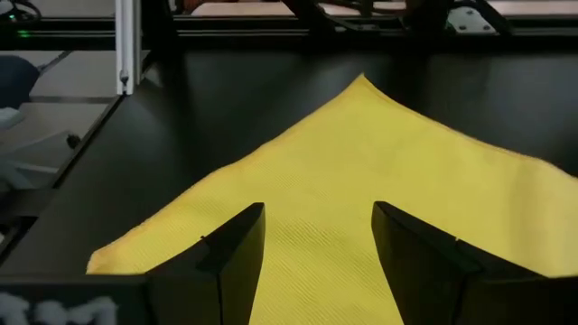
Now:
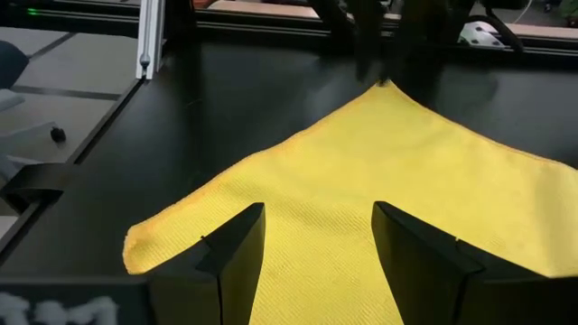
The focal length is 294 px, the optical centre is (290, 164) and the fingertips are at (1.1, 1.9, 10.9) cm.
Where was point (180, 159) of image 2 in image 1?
[151, 177]
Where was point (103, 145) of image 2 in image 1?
[81, 167]
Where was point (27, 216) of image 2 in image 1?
[8, 241]
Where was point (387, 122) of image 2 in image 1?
[363, 124]
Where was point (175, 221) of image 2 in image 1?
[138, 244]
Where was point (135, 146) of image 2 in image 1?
[111, 166]
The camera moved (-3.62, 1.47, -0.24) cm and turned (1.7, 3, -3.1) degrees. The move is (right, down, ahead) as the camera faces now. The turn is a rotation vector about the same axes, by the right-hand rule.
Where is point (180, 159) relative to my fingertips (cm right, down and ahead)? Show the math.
Match in image 1: (151, 177)
Lens distortion: small
Without the rotation = (151, 177) rotated by (-1.7, -3, 3.1) degrees = (131, 178)
Parallax in x = 131 - 180 = -49 px
Pixels from centre = 131 - 290 = -159 px
Depth = (focal length * move right - pixels from centre * move ahead) / parallax = (294 * (-3.62) - (-159) * (-0.24)) / (-49) = (-1064.28 - 38.16) / (-49) = -1102.44 / (-49) = 22.5 cm
Right of the camera = (x - centre x) * depth / focal length = (180 - 290) * 22.5 / 294 = -8.4 cm
Down from the camera = (y - centre y) * depth / focal length = (159 - 164) * 22.5 / 294 = -0.4 cm
Offset = (right, down, depth) - fingertips = (-8.4, -0.4, 22.5) - (1.1, 1.9, 10.9) = (-9.5, -2.3, 11.6) cm
Between the fingers? no
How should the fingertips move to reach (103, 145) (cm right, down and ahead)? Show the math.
Match in image 1: (81, 167)
Lens distortion: small
Without the rotation = (81, 167) rotated by (-1.7, -3, 3.1) degrees = (57, 164)
Parallax in x = 57 - 103 = -46 px
Pixels from centre = 57 - 290 = -233 px
Depth = (focal length * move right - pixels from centre * move ahead) / parallax = (294 * (-3.62) - (-233) * (-0.24)) / (-46) = (-1064.28 - 55.92) / (-46) = -1120.2 / (-46) = 24.4 cm
Right of the camera = (x - centre x) * depth / focal length = (103 - 290) * 24.4 / 294 = -15.5 cm
Down from the camera = (y - centre y) * depth / focal length = (145 - 164) * 24.4 / 294 = -1.6 cm
Offset = (right, down, depth) - fingertips = (-15.5, -1.6, 24.4) - (1.1, 1.9, 10.9) = (-16.6, -3.5, 13.5) cm
Between the fingers? no
